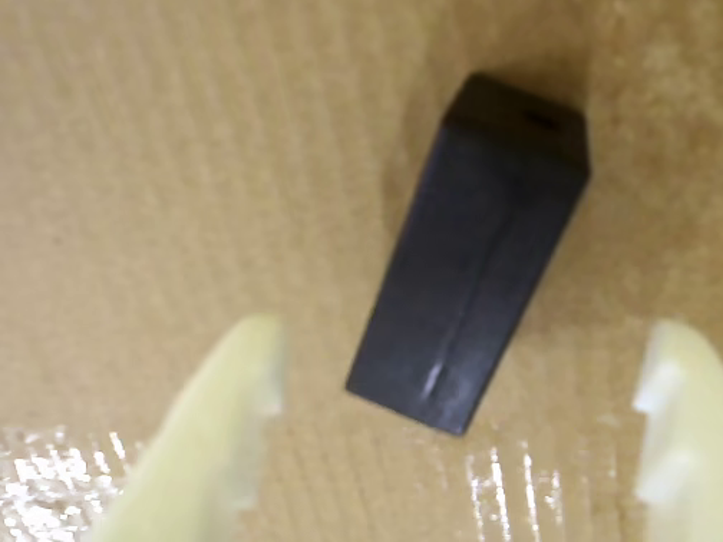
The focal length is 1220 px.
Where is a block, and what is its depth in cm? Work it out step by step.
Location: (472, 250)
Endpoints: (408, 416), (536, 97)
Size in the image = √((536 - 408)² + (416 - 97)²) = 344 px
Actual size ≈ 3.7 cm
Depth = focal length · actual size / size in the image = 1220 · 3.7 / 344 = 13.1 cm
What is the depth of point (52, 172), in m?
0.145
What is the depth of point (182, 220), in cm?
14.3
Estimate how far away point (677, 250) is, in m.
0.138
